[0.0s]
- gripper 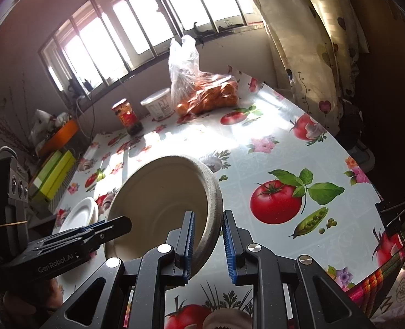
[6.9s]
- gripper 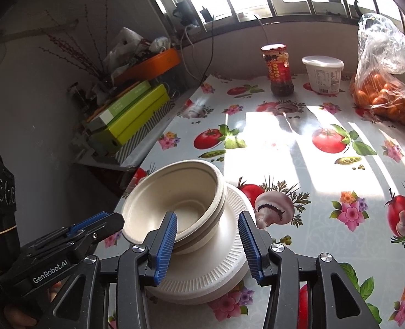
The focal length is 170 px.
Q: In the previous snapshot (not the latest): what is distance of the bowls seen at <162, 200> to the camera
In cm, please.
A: Estimated at 18 centimeters.
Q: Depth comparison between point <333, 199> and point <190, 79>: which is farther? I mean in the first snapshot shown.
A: Point <190, 79>, I'd say.
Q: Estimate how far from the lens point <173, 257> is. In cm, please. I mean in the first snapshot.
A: Roughly 7 centimeters from the viewpoint.
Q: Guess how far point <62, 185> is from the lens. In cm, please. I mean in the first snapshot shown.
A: About 56 centimeters.
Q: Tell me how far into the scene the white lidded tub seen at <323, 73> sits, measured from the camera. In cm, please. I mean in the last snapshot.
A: Its depth is about 29 centimeters.
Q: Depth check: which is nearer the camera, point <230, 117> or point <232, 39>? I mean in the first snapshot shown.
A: Point <230, 117>, by the look of it.
